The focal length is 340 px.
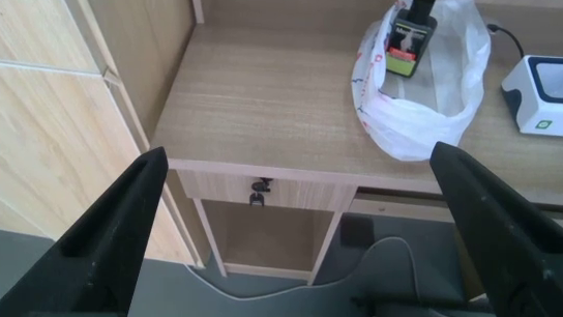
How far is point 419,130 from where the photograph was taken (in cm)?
46.3

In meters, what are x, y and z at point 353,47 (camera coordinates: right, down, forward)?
(0.135, -0.211, 0.677)

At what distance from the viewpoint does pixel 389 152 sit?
0.495 m

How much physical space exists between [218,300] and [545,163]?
910 millimetres

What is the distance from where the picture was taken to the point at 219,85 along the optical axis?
1.943 feet

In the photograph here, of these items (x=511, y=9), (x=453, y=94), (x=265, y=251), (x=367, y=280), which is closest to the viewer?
(x=453, y=94)

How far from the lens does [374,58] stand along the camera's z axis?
1.649 feet

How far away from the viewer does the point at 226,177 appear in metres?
0.545

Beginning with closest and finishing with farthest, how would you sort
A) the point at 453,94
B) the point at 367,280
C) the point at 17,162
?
the point at 453,94, the point at 17,162, the point at 367,280

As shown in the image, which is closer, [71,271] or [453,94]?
[71,271]

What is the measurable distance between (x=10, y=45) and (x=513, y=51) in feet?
2.713

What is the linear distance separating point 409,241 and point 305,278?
40.0 cm

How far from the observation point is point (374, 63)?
1.627 feet

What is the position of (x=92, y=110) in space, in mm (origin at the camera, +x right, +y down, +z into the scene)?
(-275, -69, 490)

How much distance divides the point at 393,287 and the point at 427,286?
113 millimetres

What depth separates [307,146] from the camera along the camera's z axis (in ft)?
1.726

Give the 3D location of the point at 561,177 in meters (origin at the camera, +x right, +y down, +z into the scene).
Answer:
(0.404, 0.028, 0.521)

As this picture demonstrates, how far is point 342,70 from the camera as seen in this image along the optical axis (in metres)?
0.633

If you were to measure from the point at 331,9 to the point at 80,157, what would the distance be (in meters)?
0.578

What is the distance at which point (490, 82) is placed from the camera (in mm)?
636

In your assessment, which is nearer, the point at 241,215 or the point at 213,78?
the point at 213,78

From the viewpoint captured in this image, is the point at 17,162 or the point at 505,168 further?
the point at 17,162

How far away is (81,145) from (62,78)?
0.158m
